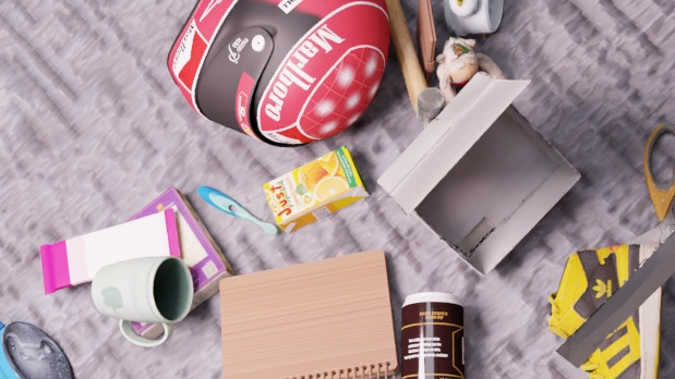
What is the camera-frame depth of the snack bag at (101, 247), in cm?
128.7
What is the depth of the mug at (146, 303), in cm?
122.7
